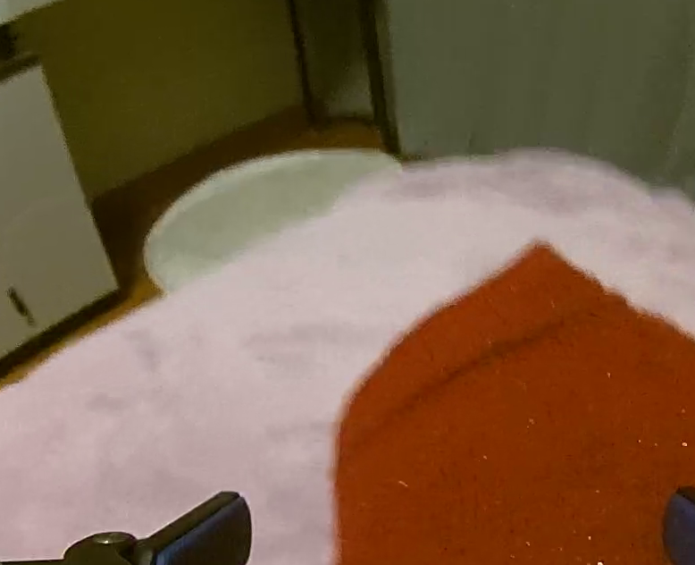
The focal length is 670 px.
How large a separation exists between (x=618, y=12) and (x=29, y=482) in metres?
1.009

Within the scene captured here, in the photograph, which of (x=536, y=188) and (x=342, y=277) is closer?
(x=342, y=277)

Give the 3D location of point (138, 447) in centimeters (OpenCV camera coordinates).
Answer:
(-9.3, 6.9, 27.5)

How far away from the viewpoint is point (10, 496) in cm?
26.5

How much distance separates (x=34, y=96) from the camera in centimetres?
100.3

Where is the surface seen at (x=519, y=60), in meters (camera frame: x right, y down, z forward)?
(0.303, -0.411, 1.150)

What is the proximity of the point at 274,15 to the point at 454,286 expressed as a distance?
4.955 feet

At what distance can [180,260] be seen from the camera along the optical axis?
1.348 m

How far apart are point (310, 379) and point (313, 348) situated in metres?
0.021

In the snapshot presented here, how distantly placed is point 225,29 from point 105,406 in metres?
1.463

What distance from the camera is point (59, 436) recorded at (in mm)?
290

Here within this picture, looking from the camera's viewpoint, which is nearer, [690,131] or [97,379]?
[97,379]

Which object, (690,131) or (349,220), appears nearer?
(349,220)

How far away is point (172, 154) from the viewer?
1.637m

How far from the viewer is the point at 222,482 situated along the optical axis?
24.9 cm

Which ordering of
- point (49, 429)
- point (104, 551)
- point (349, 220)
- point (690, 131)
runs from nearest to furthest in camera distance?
1. point (104, 551)
2. point (49, 429)
3. point (349, 220)
4. point (690, 131)

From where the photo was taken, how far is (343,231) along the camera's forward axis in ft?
1.274

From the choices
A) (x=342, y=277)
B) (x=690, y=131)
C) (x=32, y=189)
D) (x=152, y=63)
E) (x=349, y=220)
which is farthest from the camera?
(x=152, y=63)

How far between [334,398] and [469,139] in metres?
1.163

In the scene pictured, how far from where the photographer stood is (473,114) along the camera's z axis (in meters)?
1.309

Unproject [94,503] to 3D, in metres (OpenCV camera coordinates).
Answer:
(-0.108, 0.088, 0.253)

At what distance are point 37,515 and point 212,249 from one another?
111.9 cm

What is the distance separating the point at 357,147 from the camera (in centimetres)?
167.5
